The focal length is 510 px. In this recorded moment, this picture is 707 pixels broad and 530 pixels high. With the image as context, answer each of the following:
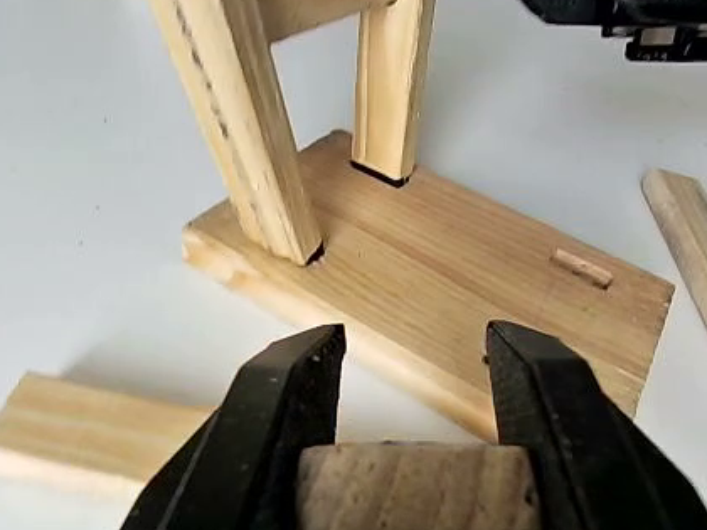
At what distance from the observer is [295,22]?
0.22 metres

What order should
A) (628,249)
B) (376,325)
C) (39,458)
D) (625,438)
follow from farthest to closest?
1. (628,249)
2. (376,325)
3. (39,458)
4. (625,438)

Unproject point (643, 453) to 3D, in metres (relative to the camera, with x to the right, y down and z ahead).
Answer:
(0.035, 0.022, 0.057)

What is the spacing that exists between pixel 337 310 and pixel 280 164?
7.0cm

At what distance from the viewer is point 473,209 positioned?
305mm

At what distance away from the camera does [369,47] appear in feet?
0.94

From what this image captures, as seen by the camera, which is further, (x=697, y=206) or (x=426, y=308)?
(x=697, y=206)

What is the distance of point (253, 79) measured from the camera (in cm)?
19.1

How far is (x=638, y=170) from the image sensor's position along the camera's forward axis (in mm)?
391

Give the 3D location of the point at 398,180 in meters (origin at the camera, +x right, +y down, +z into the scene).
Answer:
(0.028, -0.051, 0.314)

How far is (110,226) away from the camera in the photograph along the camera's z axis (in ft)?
0.98

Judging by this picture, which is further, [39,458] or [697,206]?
[697,206]

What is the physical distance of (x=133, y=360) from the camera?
0.24 m

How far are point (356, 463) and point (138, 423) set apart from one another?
0.16 m

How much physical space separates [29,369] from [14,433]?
4.4 centimetres

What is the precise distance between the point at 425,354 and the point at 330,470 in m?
0.16

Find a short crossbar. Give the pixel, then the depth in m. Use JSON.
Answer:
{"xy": [418, 495], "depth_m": 0.063}

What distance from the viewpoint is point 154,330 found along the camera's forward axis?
251 millimetres
